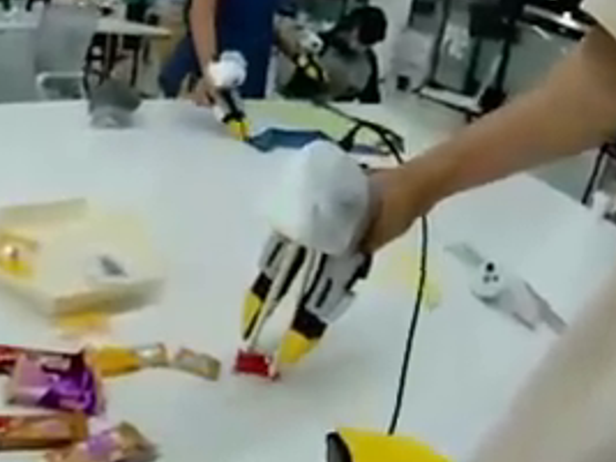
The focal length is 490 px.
[INFO] the surface at 199,331 or the surface at 114,146 nearer camera: surface at 199,331
[INFO] the surface at 114,146–the surface at 411,199 distance (m): 0.675
[INFO] the surface at 199,331 to the surface at 529,213 dist (m): 1.061
[INFO] real distance the surface at 545,142 to the surface at 517,453 (m): 0.312
[INFO] the surface at 529,213 or the surface at 411,199 in front: surface at 411,199
[INFO] camera distance the surface at 517,453 minus the surface at 545,142 (m): 0.097
[INFO] the surface at 347,222 z distance from camera (m): 0.356
